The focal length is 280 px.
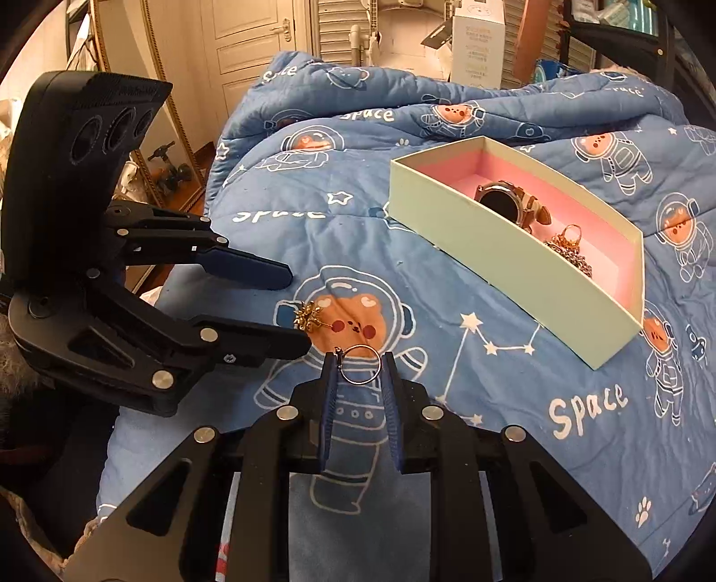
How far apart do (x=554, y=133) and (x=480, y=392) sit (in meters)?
0.35

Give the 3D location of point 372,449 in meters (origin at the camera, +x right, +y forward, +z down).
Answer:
(0.007, 0.106, 0.070)

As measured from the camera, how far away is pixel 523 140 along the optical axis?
0.922 feet

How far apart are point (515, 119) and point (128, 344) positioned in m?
0.42

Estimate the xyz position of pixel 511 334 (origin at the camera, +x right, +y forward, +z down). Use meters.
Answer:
(0.090, 0.142, 0.027)

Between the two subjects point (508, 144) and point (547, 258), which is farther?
point (508, 144)

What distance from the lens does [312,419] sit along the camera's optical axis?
7.9 cm

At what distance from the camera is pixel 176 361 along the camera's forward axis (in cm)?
7.9

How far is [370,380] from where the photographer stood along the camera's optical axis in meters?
0.13

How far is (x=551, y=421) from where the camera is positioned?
106 millimetres

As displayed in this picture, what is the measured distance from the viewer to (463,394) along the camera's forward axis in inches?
4.77

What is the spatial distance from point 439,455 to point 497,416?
71 millimetres

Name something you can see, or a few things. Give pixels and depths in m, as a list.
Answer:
- bed quilt (492, 381): 0.125 m

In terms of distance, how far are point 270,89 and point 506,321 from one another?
410 mm

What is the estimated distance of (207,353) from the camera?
90 mm

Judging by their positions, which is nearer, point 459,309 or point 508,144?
point 459,309

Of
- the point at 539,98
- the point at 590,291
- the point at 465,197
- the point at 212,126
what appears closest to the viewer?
the point at 590,291

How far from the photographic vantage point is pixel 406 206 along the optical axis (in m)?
0.20
